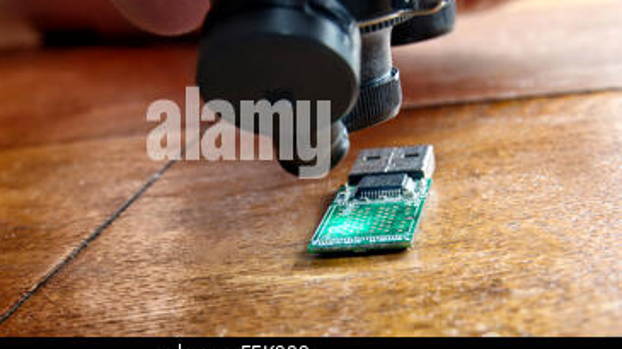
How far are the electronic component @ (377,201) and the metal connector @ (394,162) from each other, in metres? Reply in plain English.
A string stretched from the electronic component @ (377,201) to the metal connector @ (394,162) would measure 0.013 meters.

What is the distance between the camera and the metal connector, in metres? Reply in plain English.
The z-distance from the camera to the metal connector is 0.219 meters.

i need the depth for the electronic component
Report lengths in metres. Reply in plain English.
Seen from the camera, the electronic component lies at a depth of 0.208 meters.

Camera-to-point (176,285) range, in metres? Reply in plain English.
From the lens, point (176,285) is about 0.195 meters away.

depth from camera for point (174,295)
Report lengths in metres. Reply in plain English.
As far as I can tell, point (174,295) is 0.192 meters from the camera.

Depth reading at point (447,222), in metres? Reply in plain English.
The estimated depth of point (447,222) from the camera is 0.201 meters.

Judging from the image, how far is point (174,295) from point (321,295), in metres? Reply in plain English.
Point (174,295) and point (321,295) are 0.021 meters apart.

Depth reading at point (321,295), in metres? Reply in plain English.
Looking through the camera, point (321,295) is about 0.184 meters away.

